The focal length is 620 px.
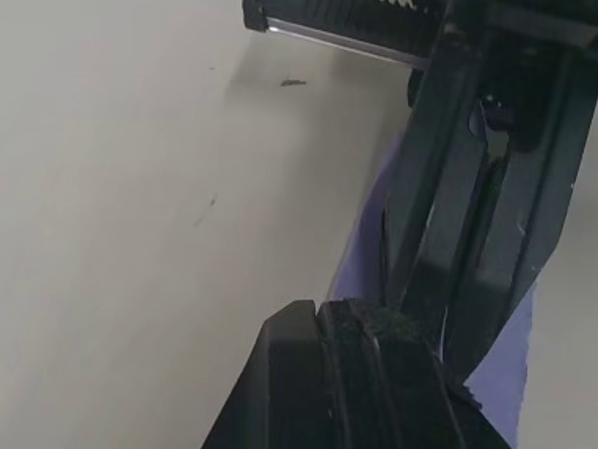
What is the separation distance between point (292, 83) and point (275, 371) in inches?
4.93

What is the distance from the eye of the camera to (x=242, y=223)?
153 millimetres

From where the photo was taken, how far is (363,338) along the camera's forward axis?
0.073 metres

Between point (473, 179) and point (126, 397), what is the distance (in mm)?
83

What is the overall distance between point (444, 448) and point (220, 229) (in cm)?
10.1

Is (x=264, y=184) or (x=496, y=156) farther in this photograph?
(x=264, y=184)

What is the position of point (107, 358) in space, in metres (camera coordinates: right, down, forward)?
(-0.042, 0.029, 0.132)

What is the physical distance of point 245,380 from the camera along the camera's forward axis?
7.2cm

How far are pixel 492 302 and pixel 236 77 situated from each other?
0.340 feet

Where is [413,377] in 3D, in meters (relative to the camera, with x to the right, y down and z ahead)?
(0.012, 0.017, 0.067)

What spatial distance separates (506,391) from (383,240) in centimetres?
4.0

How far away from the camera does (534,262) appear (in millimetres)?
114

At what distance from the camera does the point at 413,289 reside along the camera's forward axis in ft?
0.361

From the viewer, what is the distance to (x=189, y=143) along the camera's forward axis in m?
0.167

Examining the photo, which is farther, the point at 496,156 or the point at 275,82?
the point at 275,82

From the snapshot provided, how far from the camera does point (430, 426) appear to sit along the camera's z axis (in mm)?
61

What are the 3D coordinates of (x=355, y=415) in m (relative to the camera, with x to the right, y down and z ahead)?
(0.006, 0.019, 0.062)

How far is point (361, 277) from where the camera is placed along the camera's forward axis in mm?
119

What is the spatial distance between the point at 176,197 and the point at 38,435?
0.065 metres

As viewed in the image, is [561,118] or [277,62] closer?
[561,118]

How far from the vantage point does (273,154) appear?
166 mm
